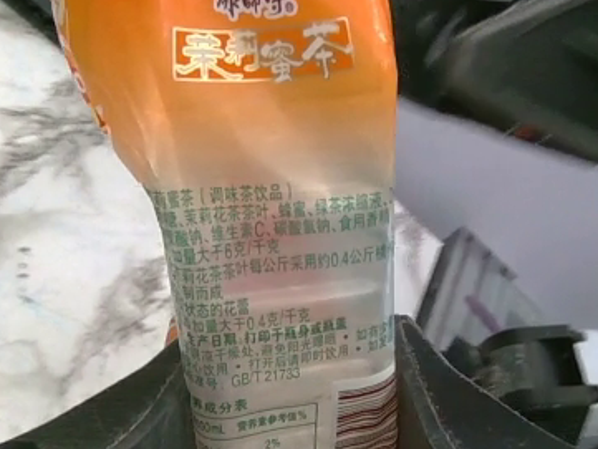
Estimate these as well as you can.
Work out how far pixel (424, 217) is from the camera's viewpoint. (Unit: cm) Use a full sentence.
In this image, the depth of pixel (424, 217) is roughly 77.0 cm.
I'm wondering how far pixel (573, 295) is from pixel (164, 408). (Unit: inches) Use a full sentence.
The straight-line distance between pixel (164, 408) and pixel (573, 295) is 29.3 in.
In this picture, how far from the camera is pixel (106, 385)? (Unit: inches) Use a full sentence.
Relative to the camera, pixel (106, 385) sits at a depth of 15.5 in.
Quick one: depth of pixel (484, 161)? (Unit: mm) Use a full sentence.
The camera is separated from pixel (484, 161) by 712 mm.
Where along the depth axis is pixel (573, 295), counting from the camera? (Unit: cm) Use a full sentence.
Along the camera's viewing axis, pixel (573, 295) is 75.2 cm out.
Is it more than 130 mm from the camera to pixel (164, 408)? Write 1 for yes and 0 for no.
0
